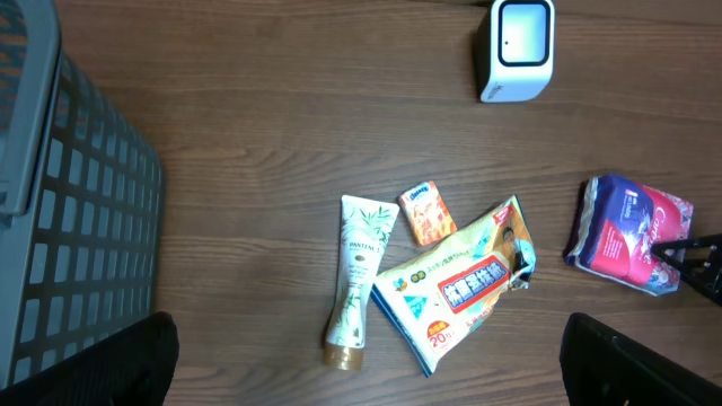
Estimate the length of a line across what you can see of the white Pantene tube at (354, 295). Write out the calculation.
Physical span ≈ 20.8 cm
Opposite edges: (342, 367), (371, 201)
Span in pixels = √((371 - 342)² + (367 - 201)²) = 169 px
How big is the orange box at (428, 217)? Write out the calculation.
Physical span ≈ 7.4 cm
Opposite edges: (414, 188), (439, 238)
Span in pixels = √((439 - 414)² + (238 - 188)²) = 56 px
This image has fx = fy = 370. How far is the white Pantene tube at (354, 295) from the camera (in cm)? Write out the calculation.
Distance from the camera = focal length × physical span / span in pixels = 370 × 20.8 / 169 = 45.5 cm
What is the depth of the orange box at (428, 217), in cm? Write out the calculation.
Distance from the camera = focal length × physical span / span in pixels = 370 × 7.4 / 56 = 48.9 cm
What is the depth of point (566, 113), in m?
0.56
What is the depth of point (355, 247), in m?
0.46
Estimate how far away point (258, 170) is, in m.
0.50
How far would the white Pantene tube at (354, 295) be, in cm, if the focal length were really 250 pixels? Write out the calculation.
Distance from the camera = focal length × physical span / span in pixels = 250 × 20.8 / 169 = 30.8 cm
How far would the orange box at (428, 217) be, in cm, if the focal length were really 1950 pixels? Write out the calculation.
Distance from the camera = focal length × physical span / span in pixels = 1950 × 7.4 / 56 = 257.7 cm
